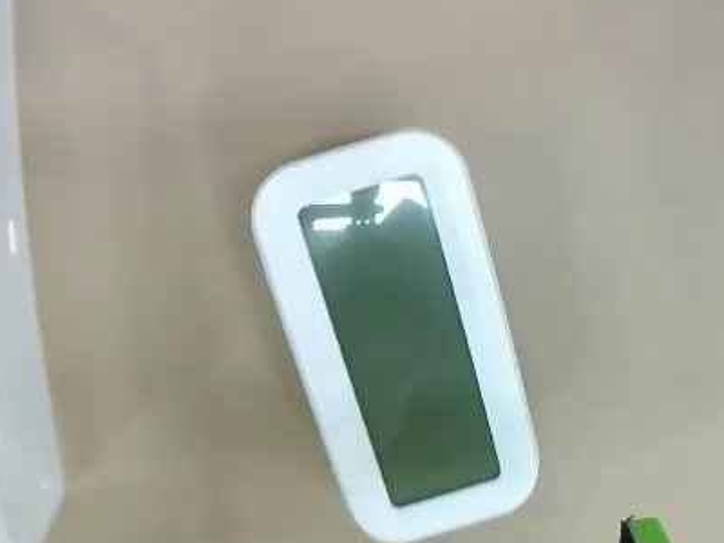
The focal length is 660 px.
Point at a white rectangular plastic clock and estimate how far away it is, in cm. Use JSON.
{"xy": [368, 227], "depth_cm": 20.1}
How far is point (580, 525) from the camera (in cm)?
29.2
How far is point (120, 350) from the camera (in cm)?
25.2
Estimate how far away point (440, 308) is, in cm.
21.0
